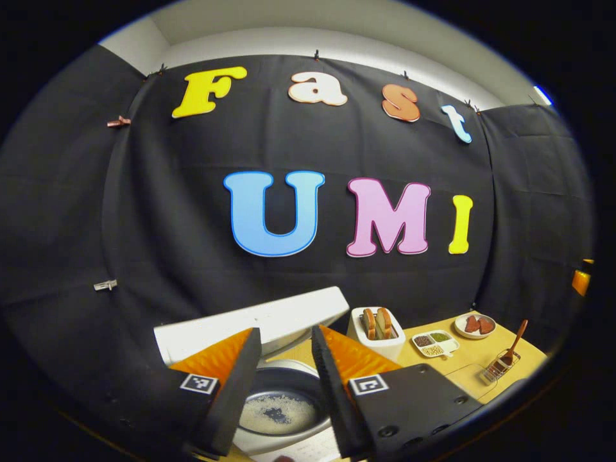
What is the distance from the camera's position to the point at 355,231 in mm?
691

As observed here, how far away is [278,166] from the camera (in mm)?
638

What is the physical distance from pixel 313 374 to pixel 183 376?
34.9 centimetres

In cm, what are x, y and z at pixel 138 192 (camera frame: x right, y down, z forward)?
(-60.2, -16.4, 54.3)

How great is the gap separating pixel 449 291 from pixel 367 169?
0.71 meters

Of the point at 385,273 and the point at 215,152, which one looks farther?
the point at 385,273

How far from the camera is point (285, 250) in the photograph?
2.144ft

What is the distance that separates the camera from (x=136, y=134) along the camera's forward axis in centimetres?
51.4

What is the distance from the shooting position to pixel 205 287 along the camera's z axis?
60.2 centimetres

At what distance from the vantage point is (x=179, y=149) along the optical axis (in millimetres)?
570

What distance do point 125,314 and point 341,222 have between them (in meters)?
0.93

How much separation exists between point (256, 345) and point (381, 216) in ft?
2.19

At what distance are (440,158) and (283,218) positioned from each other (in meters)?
0.74

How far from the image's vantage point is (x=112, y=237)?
0.50 meters

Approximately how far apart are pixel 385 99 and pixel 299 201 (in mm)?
658

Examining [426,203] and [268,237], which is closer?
[268,237]

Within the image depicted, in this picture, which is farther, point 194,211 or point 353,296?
point 353,296

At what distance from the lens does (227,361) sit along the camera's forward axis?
0.275 feet

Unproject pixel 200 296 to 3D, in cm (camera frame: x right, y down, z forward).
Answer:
(-36.3, 25.5, 60.0)

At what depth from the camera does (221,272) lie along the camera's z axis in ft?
2.02

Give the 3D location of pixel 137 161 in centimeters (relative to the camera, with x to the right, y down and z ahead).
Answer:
(-62.6, -30.7, 52.9)
